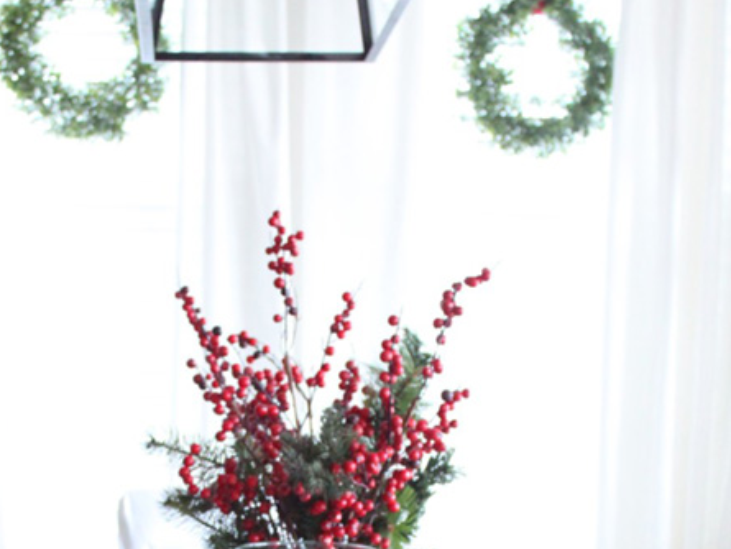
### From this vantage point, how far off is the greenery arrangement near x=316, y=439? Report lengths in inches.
73.7

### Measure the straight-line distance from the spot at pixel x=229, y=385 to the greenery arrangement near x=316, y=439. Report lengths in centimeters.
9.0

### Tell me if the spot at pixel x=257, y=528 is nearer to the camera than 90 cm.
No.

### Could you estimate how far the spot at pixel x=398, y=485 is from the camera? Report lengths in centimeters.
185.4

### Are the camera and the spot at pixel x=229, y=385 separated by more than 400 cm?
No.

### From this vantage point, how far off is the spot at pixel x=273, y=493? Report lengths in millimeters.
1854

